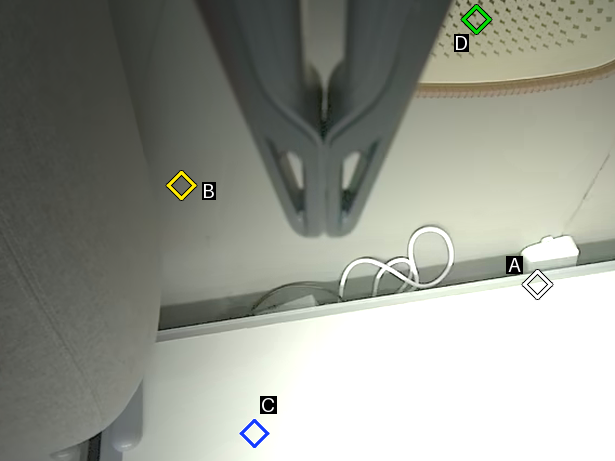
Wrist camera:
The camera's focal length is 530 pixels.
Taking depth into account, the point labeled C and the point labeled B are 339 millimetres apart.
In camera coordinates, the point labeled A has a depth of 856 millimetres.
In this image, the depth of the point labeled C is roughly 693 millimetres.
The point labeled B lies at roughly 690 millimetres from the camera.
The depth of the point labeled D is 522 millimetres.
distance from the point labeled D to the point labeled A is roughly 495 millimetres
